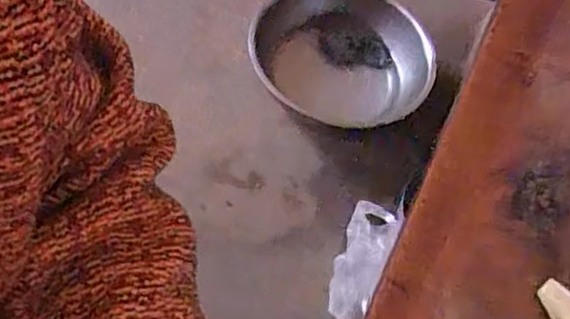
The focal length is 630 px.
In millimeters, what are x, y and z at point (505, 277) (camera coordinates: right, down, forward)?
(126, 67, 376)

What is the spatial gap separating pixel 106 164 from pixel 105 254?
42 mm

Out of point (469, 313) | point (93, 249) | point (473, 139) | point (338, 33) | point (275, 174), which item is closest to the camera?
point (93, 249)

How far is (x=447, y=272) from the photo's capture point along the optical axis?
374 mm

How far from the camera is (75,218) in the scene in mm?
291

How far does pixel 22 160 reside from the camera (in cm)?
22.3

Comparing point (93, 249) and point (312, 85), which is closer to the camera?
point (93, 249)

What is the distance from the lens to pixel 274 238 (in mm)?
1030

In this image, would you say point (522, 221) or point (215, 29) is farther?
point (215, 29)

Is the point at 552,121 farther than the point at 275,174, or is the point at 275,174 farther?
the point at 275,174

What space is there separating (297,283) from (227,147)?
0.26m

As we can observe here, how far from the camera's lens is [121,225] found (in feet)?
0.98

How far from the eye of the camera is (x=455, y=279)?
373mm

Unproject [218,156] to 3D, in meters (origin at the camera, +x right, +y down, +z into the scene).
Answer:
(-0.115, -0.007, 1.079)

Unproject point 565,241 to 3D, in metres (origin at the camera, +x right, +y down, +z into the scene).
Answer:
(0.167, 0.048, 0.390)

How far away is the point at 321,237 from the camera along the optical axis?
1.04 m

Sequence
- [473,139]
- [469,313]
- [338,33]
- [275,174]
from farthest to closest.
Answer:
[338,33] > [275,174] > [473,139] > [469,313]

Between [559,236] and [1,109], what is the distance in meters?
0.33

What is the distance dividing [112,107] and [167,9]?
1.04 metres

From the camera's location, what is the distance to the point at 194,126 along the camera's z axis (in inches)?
43.63

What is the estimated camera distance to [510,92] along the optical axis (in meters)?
0.44

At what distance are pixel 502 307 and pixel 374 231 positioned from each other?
2.017ft

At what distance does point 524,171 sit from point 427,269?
0.10 meters
